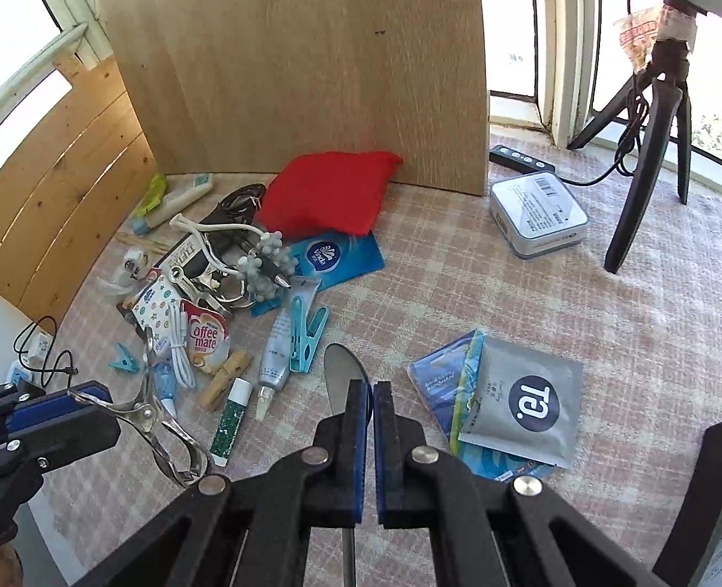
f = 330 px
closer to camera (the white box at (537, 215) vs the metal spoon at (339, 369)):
The metal spoon.
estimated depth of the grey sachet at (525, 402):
17.7cm.
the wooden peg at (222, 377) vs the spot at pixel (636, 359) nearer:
The spot at pixel (636, 359).
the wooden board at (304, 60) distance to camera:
25.5cm.
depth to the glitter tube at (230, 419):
22.2cm.
